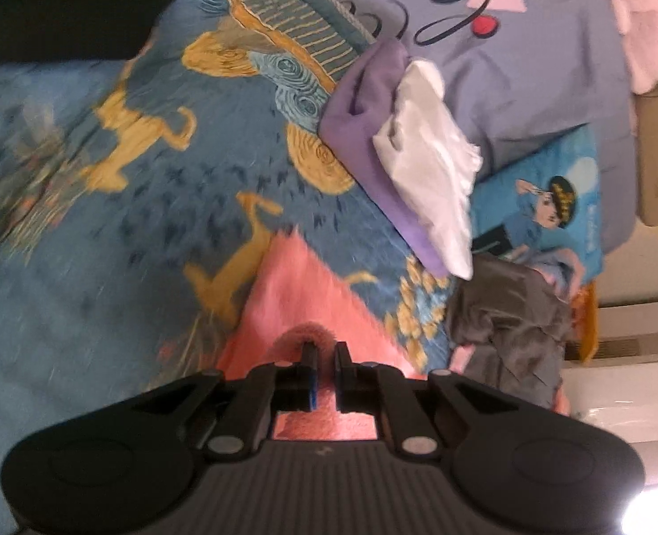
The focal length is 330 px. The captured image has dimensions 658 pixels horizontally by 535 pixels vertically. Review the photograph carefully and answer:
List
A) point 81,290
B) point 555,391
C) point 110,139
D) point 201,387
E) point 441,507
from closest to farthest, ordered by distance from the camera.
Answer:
1. point 441,507
2. point 201,387
3. point 81,290
4. point 110,139
5. point 555,391

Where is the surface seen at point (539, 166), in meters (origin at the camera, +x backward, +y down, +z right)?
(-0.490, -0.182, 0.382)

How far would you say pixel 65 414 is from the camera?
0.442 ft

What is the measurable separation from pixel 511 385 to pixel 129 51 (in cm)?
74.9

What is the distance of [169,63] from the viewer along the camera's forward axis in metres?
0.244

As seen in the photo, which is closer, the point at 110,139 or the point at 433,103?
the point at 110,139

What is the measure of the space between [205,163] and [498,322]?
52.8 centimetres

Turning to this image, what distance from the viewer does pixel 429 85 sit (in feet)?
1.169

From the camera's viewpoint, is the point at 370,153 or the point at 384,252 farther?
the point at 384,252

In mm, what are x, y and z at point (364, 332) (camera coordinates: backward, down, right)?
(-305, 61, 33)

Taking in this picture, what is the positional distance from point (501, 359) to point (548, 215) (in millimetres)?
279

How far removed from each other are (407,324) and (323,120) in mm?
254

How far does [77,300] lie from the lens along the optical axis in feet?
0.510

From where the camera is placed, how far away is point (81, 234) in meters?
0.165

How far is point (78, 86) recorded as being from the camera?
163mm

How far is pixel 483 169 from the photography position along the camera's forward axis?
0.566 m

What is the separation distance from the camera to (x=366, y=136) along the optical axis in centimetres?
28.9

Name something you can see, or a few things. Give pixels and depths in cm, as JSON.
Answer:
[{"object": "pink towel", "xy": [293, 284], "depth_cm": 25.4}, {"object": "quilt", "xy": [115, 244], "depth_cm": 17.7}]
